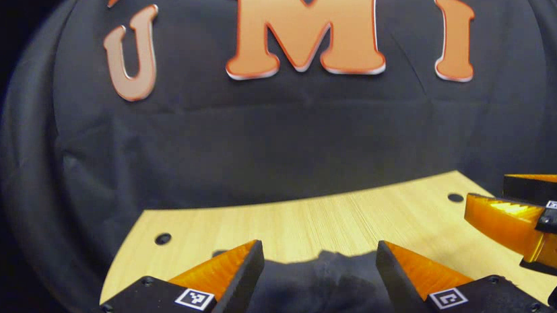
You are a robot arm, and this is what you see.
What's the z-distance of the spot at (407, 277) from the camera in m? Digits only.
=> 0.079
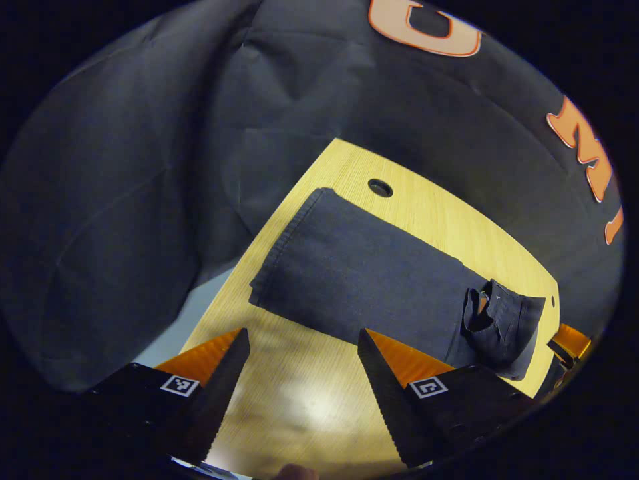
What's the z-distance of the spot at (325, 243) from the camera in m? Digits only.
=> 0.280
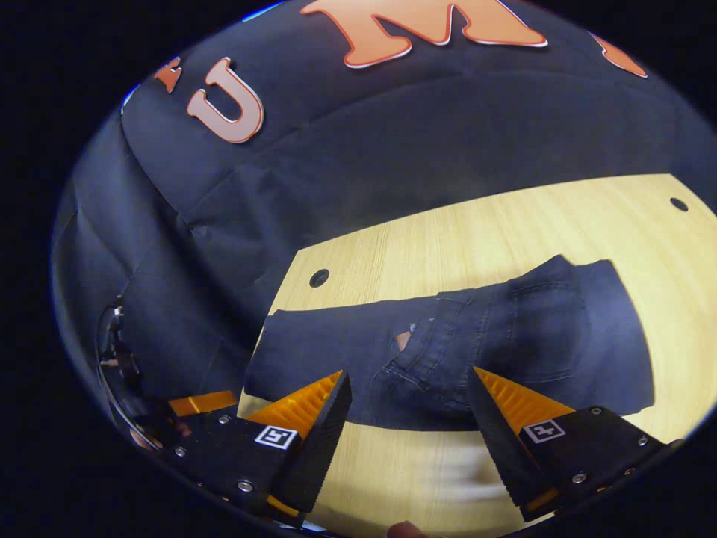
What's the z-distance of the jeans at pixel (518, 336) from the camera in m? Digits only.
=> 0.184
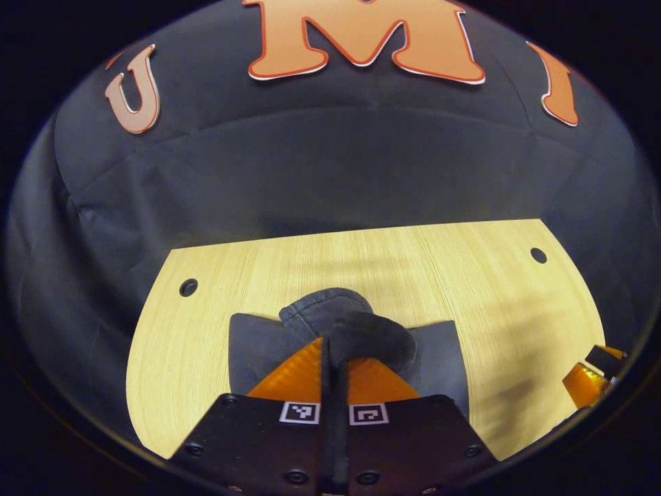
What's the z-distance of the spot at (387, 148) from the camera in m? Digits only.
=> 0.352
